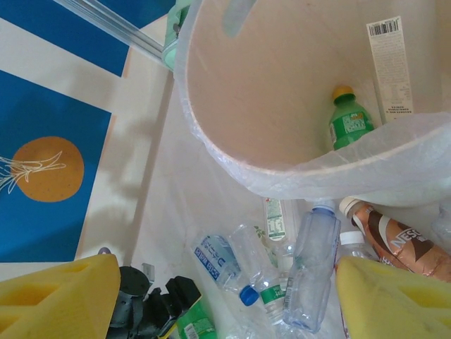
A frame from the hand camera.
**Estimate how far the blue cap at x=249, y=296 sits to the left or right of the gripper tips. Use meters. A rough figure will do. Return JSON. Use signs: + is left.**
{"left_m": -0.04}

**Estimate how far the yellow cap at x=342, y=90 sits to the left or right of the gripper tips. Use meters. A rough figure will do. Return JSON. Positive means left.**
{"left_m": -0.18}

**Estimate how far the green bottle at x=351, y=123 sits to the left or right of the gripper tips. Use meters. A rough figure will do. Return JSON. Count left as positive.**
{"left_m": -0.18}

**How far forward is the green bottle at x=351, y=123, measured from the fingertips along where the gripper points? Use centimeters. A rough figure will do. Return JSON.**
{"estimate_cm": 32}

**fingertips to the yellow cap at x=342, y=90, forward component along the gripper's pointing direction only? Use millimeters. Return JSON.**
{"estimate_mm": 371}

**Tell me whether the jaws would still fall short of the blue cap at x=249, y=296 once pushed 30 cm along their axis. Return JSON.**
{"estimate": false}

